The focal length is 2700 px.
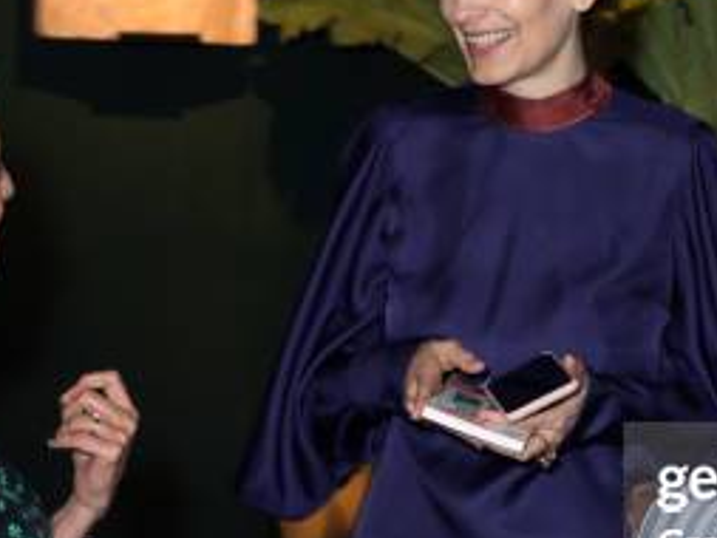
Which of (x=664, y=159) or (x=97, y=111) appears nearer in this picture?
(x=664, y=159)

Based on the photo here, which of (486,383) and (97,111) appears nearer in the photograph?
(486,383)

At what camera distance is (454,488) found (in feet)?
11.0

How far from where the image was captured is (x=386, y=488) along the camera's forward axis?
3417mm

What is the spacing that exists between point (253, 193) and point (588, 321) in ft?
5.87

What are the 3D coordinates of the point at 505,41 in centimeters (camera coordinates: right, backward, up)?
(18, -334, 28)

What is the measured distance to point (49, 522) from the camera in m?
2.82

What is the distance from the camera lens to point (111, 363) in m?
4.95

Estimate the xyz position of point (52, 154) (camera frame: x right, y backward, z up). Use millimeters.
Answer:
(-541, -4807, 203)

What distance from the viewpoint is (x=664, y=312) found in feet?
11.1

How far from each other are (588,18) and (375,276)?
160 cm

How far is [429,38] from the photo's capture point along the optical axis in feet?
15.8

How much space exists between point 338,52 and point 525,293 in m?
1.85

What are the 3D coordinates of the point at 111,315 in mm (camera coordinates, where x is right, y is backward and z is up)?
(-447, -4924, -85)

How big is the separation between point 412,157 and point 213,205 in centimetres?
158

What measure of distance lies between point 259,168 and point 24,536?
2571mm

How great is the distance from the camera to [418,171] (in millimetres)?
3471

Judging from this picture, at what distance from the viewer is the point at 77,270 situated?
4.87 metres

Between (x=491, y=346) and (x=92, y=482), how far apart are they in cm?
67

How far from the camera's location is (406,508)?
134 inches

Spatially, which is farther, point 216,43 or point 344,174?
point 216,43
